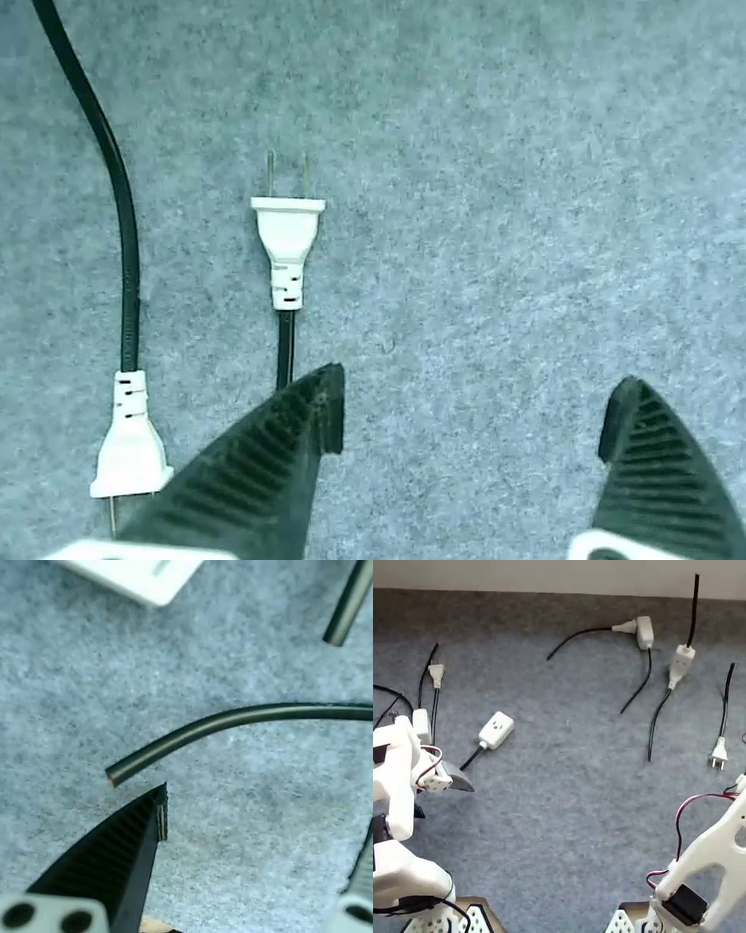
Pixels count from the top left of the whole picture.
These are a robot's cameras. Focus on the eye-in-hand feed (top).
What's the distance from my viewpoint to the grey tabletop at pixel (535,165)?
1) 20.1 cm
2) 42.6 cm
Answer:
1) 20.1 cm
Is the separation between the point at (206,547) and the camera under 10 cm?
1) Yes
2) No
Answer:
1) Yes
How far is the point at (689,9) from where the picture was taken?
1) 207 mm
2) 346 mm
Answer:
1) 207 mm
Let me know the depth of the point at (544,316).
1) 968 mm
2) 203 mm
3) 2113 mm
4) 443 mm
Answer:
2) 203 mm
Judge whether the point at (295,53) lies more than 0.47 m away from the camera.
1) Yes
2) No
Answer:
2) No
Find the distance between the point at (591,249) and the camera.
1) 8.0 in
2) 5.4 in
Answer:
1) 8.0 in
